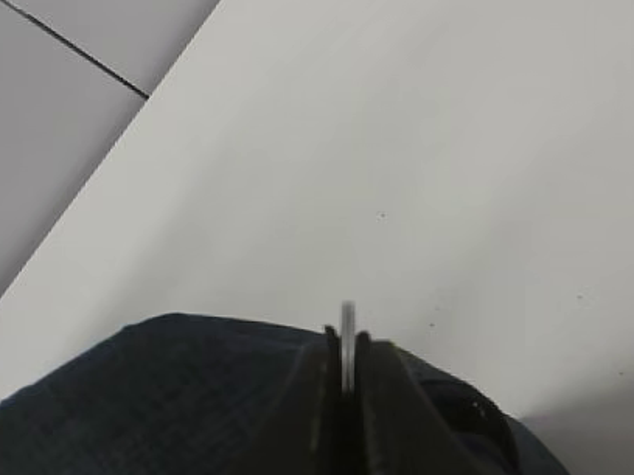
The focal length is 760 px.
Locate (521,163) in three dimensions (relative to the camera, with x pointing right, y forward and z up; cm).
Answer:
(9.8, 36.1, 3.5)

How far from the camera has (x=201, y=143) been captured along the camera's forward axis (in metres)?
0.644

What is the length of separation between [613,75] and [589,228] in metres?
0.080

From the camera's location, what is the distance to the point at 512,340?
31.8 cm

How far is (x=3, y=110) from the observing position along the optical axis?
0.761 meters

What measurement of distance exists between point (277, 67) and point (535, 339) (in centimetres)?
36.7

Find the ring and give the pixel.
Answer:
(347,328)

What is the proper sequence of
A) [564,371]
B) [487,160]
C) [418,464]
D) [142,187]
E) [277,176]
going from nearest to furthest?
[418,464]
[564,371]
[487,160]
[277,176]
[142,187]

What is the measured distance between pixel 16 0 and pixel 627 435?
0.665 meters

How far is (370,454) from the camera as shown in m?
0.087

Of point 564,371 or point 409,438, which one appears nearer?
point 409,438

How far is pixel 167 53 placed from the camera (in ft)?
2.629

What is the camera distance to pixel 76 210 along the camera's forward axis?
2.580ft

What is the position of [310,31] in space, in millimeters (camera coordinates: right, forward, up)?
(-5, 596, 161)

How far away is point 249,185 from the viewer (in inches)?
21.58

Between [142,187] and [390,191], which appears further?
[142,187]

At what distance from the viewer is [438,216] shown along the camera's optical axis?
0.386 meters

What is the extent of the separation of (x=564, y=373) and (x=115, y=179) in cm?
55.0
